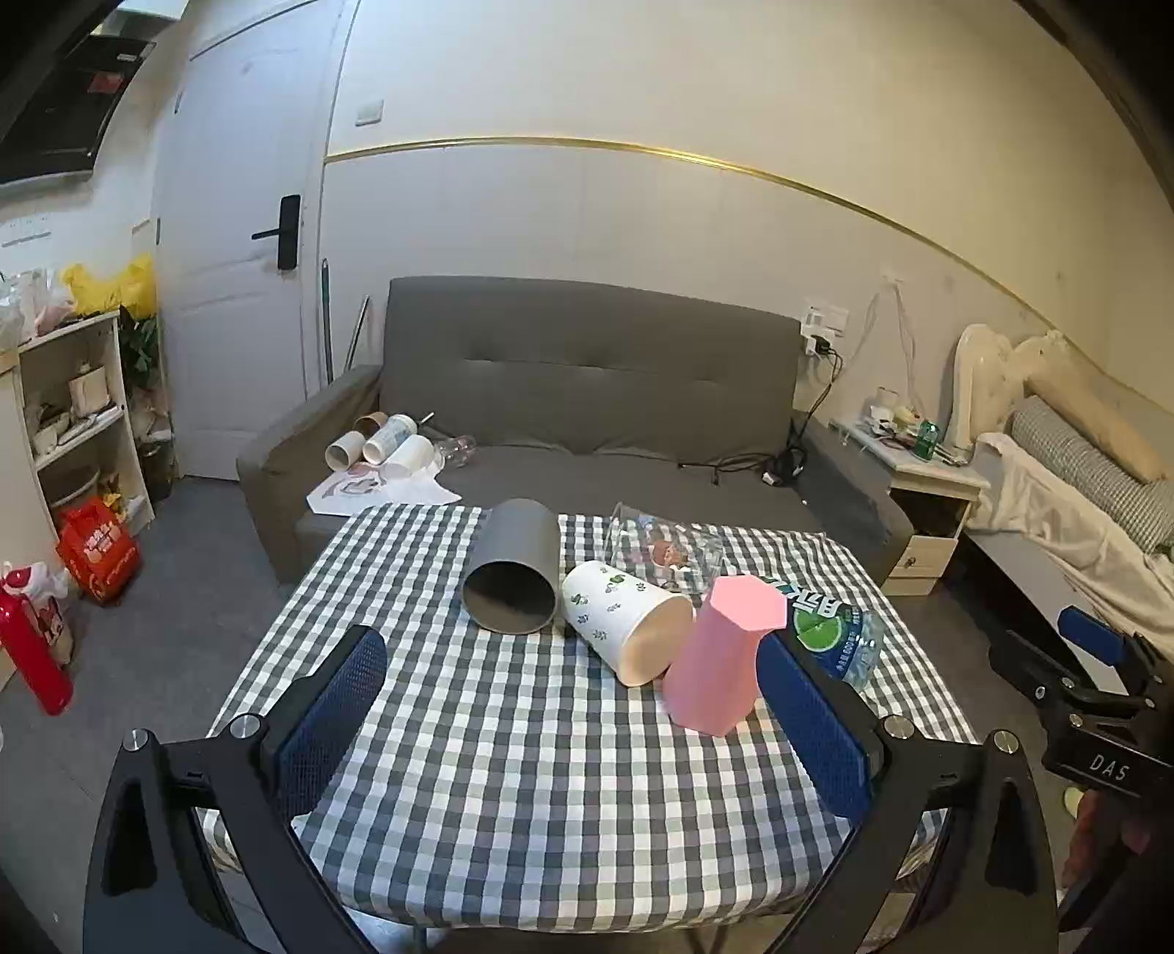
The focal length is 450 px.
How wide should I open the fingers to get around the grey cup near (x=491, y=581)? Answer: About 65 mm.
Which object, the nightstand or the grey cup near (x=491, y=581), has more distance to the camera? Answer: The nightstand.
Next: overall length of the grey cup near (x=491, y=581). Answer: About 113 mm.
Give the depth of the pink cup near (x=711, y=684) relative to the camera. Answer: About 249 mm.
